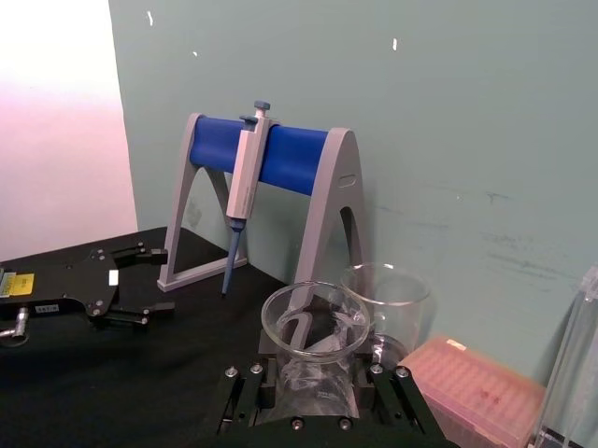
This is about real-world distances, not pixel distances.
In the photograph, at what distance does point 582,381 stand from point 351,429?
0.345m

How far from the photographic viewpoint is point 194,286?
0.601 meters

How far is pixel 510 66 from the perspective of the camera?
0.321m

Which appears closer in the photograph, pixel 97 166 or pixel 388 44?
pixel 388 44

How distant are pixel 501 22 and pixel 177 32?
0.598 meters

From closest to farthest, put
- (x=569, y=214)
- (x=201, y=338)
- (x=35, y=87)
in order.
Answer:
(x=569, y=214) → (x=201, y=338) → (x=35, y=87)

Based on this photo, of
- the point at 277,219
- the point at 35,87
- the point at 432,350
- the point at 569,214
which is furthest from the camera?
the point at 35,87

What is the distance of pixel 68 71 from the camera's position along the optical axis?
2.886ft

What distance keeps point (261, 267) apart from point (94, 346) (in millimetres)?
294

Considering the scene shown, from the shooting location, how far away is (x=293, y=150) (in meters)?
0.406

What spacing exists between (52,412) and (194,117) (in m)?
0.401

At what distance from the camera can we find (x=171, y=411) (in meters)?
0.364

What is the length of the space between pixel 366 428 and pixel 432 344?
33.1 centimetres

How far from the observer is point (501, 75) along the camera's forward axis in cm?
32.8

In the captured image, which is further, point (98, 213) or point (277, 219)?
point (98, 213)

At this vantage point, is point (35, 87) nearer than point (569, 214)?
No

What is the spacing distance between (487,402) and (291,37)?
19.10 inches

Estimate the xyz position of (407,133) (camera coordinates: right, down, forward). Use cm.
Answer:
(12.3, -10.0, 40.7)

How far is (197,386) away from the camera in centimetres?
39.6

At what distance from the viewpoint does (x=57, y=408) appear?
361 mm

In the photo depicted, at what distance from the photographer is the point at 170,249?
1.865 feet

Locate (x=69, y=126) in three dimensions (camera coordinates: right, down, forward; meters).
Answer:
(-0.568, -0.245, 0.913)

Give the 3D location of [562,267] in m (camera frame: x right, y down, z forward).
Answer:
(0.238, 0.039, 0.325)
